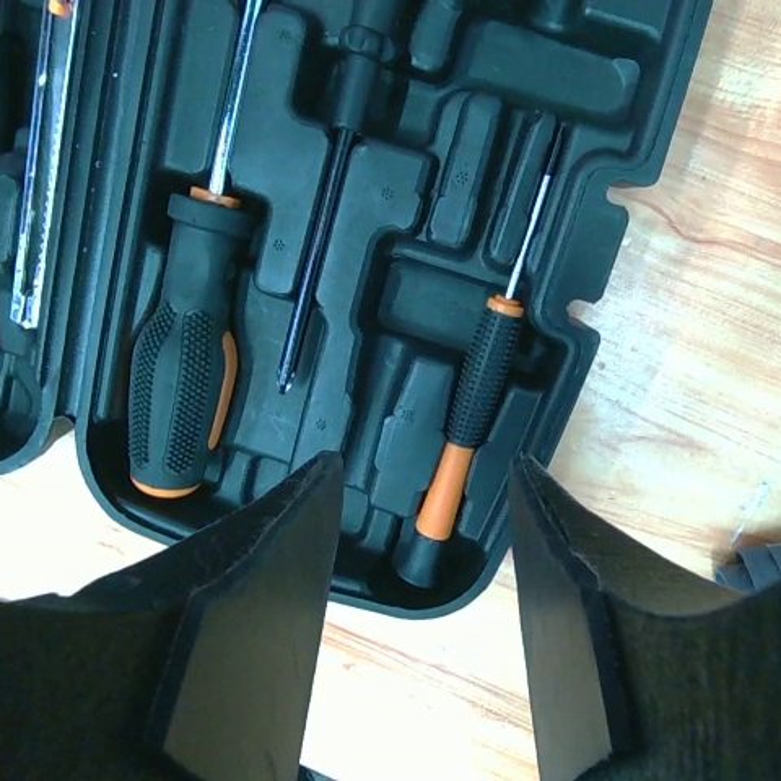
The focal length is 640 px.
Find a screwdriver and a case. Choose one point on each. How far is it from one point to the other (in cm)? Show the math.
Screwdriver: at (490, 358), depth ≈ 18.5 cm
Case: at (479, 85), depth ≈ 18.6 cm
Difference in the image plane ≈ 8.1 cm
Depth difference = 18.6 − 18.5 = 0.1 cm
Distance = √(difference in the image plane² + depth difference²) = √(8.1² + 0.1²) = 8.1 cm
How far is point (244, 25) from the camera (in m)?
0.177
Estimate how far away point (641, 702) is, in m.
0.057
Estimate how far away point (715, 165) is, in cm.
19.2
